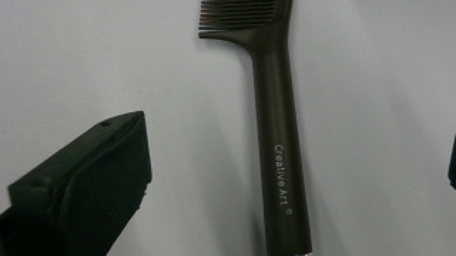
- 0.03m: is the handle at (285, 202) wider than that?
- nope
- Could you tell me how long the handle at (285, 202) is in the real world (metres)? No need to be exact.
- Around 0.09m long.
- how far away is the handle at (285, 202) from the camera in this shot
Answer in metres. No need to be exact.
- It's 0.13m away.
